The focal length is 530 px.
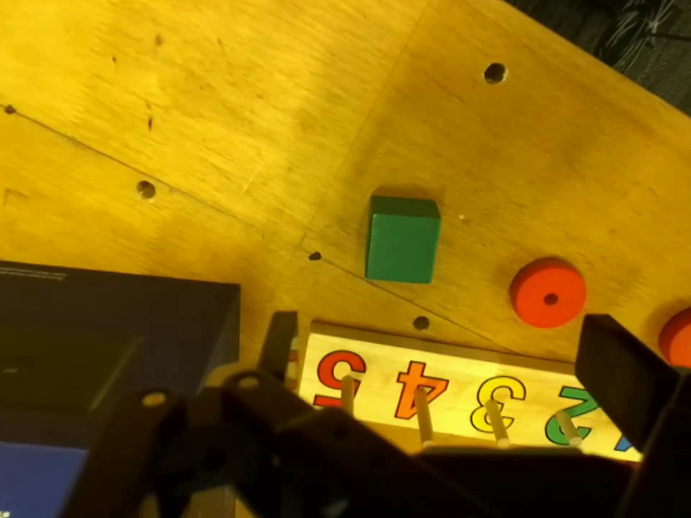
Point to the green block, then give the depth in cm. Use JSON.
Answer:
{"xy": [404, 242], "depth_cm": 24.1}

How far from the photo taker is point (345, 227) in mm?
265

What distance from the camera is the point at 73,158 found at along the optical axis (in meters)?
0.256

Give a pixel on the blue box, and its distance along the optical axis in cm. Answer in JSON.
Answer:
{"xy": [22, 389], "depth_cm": 19.2}

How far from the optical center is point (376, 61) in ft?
0.760

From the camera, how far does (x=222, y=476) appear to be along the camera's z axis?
114mm

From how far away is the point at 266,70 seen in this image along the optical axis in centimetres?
23.5

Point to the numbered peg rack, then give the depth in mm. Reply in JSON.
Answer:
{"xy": [458, 402], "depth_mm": 295}

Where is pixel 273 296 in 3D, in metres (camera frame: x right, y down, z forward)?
(-0.039, 0.020, 0.284)

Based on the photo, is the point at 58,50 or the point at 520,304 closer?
the point at 58,50

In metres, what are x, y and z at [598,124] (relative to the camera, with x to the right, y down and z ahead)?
(0.114, -0.061, 0.240)

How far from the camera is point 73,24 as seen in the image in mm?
230

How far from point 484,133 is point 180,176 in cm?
14.6

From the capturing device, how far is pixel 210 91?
24.0 cm

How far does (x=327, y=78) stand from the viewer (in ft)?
0.772

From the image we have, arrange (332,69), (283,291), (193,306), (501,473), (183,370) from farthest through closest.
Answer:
(283,291)
(193,306)
(332,69)
(183,370)
(501,473)

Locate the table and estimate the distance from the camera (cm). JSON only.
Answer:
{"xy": [225, 94], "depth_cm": 24.0}

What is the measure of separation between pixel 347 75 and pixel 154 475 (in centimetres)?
19.1

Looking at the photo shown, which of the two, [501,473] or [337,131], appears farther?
[337,131]

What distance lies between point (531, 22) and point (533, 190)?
0.074 m

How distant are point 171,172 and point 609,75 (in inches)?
8.04
